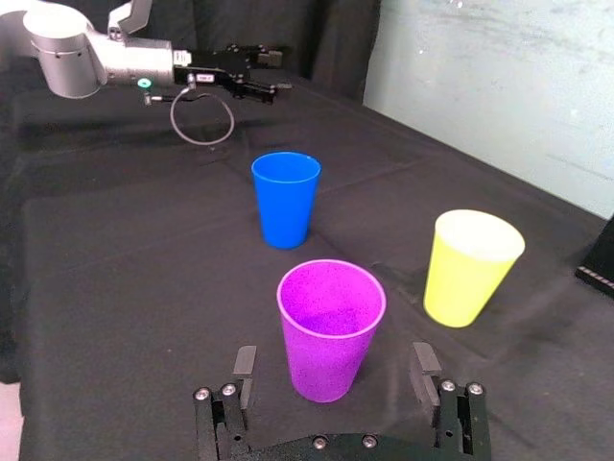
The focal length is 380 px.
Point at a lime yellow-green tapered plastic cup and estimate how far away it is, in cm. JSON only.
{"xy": [463, 280], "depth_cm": 27.7}
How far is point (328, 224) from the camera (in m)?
0.424
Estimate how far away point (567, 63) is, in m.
0.679
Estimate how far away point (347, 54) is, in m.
0.965
